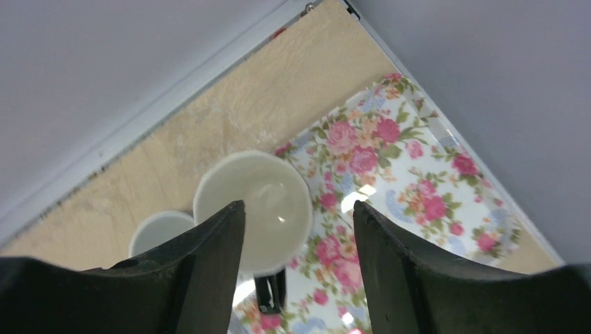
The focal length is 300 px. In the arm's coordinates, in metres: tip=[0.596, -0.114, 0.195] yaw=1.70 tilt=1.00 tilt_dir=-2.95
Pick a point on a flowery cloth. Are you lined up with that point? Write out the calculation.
Flowery cloth: at (404, 181)
Spot straight below the gripper: (307, 225)
Gap right in the picture: about 0.092 m
Gap up in the picture: about 0.045 m
Picture right, in the arm's axes = (cos(yaw), sin(yaw)) = (cos(1.70), sin(1.70)) = (-0.129, 0.992)
Picture up, in the arm's axes = (-sin(yaw), cos(yaw)) = (-0.992, -0.129)
Move = gap right * picture right + gap up * picture up = 0.092 * (-0.129, 0.992) + 0.045 * (-0.992, -0.129) = (-0.057, 0.085) m
Target = tip + move = (0.596, -0.114) + (-0.057, 0.085) = (0.539, -0.029) m
Distance to move = sqrt((-0.057)^2 + 0.085^2) = 0.102 m
Lined up (within 0.02 m)? 0.102 >= 0.02, so no
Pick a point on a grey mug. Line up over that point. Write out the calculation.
Grey mug: at (157, 231)
Spot straight below the gripper: (307, 225)
Gap right in the picture: about -0.121 m
Gap up in the picture: about -0.005 m
Picture right, in the arm's axes = (cos(yaw), sin(yaw)) = (cos(1.70), sin(1.70)) = (-0.129, 0.992)
Picture up, in the arm's axes = (-sin(yaw), cos(yaw)) = (-0.992, -0.129)
Move = gap right * picture right + gap up * picture up = -0.121 * (-0.129, 0.992) + (-0.005) * (-0.992, -0.129) = (0.021, -0.119) m
Target = tip + move = (0.596, -0.114) + (0.021, -0.119) = (0.617, -0.233) m
Distance to move = sqrt(0.021^2 + (-0.119)^2) = 0.121 m
Lined up already (within 0.02 m)? 0.121 >= 0.02, so no
